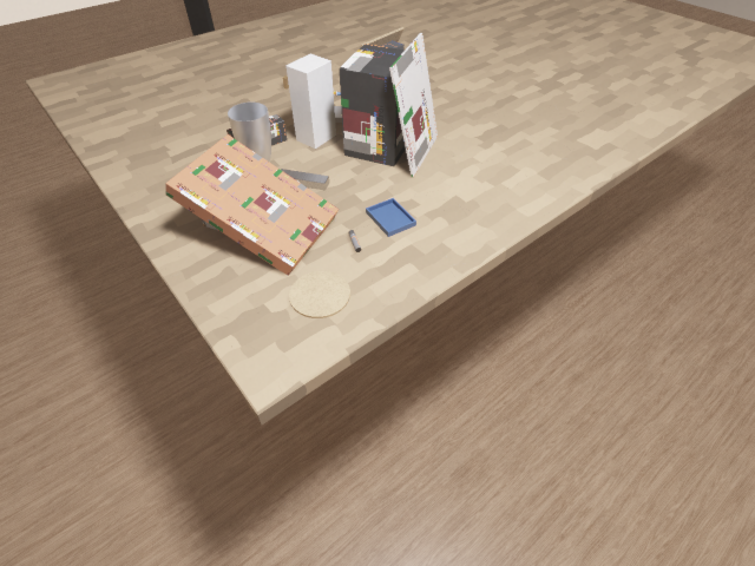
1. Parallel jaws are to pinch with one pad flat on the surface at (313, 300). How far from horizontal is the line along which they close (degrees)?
90 deg
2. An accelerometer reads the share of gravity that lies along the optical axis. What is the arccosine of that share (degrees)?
42 deg
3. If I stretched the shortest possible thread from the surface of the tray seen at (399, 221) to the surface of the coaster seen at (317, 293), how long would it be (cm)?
12cm
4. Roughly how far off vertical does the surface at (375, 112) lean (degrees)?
0 deg
